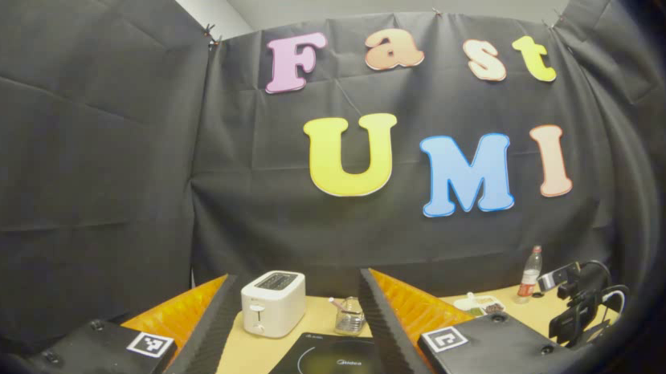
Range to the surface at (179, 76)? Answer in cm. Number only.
91.8
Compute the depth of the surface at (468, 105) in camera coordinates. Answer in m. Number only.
0.888
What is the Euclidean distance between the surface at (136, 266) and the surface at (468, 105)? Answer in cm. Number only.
142.5
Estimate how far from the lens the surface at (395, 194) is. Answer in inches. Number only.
35.5
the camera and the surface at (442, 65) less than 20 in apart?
No.
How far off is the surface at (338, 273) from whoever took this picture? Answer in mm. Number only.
901
